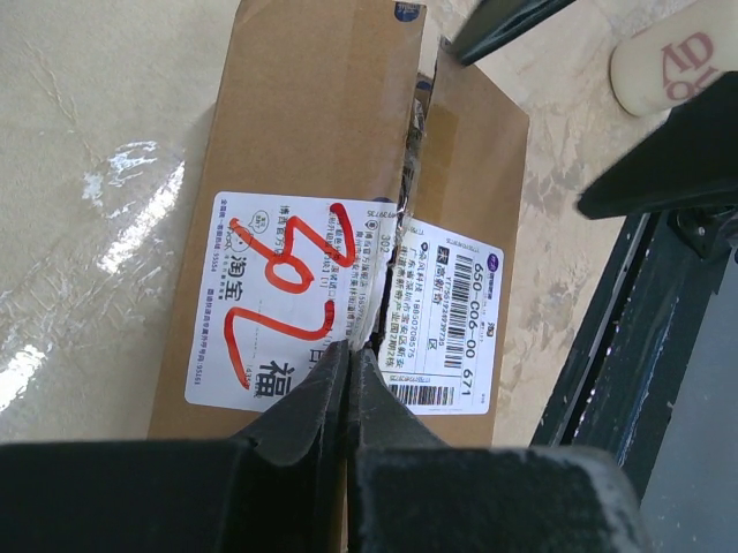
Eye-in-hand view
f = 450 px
[request] Checking: how far is pixel [667, 47] from my camera right now?
[reply] around 381 millimeters
[request] If I drew a straight line from pixel [173, 410] to pixel [667, 47], how long would it be?
[reply] around 461 millimeters
[request] Is pixel [30, 123] less than 400 millimeters away from where the picture was taken? Return a boolean.
[reply] true
[request] Estimate the camera's range to pixel [173, 410].
[reply] around 151 millimeters
